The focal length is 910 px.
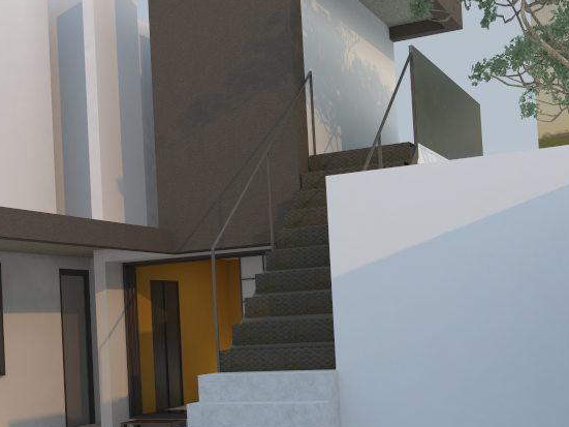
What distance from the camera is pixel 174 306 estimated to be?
1230 cm

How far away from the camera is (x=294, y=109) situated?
9705 mm

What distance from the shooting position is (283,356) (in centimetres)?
738

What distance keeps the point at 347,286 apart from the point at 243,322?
143 centimetres

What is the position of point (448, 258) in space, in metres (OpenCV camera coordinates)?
(1.20, 0.34, 6.71)

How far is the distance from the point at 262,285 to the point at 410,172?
6.84 feet

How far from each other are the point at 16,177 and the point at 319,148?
12.0 feet

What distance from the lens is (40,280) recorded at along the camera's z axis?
11.1m

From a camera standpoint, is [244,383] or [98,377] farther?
[98,377]

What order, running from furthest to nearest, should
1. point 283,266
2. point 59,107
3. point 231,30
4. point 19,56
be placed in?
1. point 59,107
2. point 19,56
3. point 231,30
4. point 283,266

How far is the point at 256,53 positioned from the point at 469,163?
3.88 metres

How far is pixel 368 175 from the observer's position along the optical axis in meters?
7.03

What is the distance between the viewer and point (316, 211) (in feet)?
29.5

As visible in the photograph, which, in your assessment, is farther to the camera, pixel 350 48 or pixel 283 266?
pixel 350 48

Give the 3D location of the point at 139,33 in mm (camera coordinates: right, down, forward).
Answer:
(-2151, -2655, 13770)

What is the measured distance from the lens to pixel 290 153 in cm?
968

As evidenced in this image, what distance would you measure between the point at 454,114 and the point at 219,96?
9.81 ft

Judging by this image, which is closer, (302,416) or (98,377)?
(302,416)

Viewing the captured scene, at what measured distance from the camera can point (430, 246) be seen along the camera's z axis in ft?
22.2

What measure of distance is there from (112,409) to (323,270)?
400 cm

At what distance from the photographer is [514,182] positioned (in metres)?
6.56

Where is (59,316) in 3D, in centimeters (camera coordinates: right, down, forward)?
(-282, 129, 1130)

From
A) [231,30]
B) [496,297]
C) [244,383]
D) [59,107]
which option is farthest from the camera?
[59,107]
